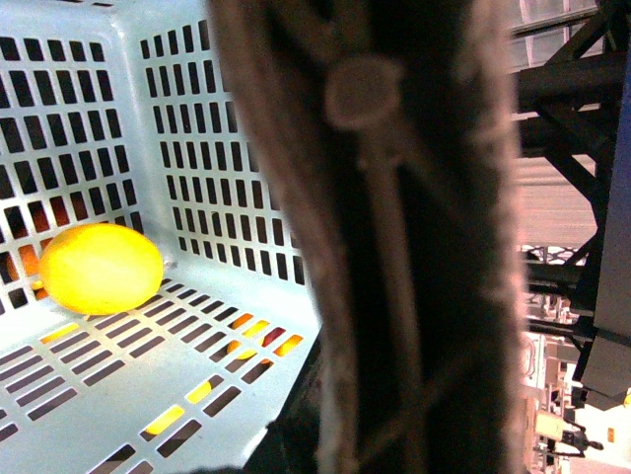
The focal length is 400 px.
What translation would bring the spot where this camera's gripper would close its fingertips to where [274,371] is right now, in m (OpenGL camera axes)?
(-0.033, -0.057, -0.138)

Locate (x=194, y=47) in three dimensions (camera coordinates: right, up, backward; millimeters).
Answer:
(-79, 127, -257)

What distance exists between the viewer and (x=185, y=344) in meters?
0.262

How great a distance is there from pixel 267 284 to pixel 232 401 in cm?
10.1

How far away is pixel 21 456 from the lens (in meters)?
0.193

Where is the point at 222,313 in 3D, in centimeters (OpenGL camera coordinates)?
(-6.8, -5.3, -29.0)

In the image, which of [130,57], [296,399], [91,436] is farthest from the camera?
[130,57]

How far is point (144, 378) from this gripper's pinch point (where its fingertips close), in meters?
0.185

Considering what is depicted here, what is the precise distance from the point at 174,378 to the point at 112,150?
176 mm

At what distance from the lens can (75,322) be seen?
288 millimetres

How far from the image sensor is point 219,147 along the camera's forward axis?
0.908 feet

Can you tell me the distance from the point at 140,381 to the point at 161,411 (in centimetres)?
2.8

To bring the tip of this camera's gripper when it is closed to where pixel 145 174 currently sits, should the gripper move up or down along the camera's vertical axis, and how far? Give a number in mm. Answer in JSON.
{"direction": "up", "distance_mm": 76}

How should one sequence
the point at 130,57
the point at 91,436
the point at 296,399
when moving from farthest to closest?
1. the point at 130,57
2. the point at 91,436
3. the point at 296,399

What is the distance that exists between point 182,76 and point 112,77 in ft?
0.190

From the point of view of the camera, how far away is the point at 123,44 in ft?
0.924

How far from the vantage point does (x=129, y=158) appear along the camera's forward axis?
0.305 metres

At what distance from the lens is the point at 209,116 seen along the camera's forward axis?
0.271m

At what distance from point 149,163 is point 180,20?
4.33 inches

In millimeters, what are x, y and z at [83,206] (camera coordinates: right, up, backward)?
(-170, 26, -287)

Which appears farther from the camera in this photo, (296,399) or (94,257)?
(94,257)

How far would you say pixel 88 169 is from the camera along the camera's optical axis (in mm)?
284

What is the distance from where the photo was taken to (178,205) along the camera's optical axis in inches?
12.59

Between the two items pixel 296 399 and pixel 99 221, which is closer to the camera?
pixel 296 399

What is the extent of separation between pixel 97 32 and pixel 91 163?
0.090 metres

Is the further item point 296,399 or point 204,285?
point 204,285
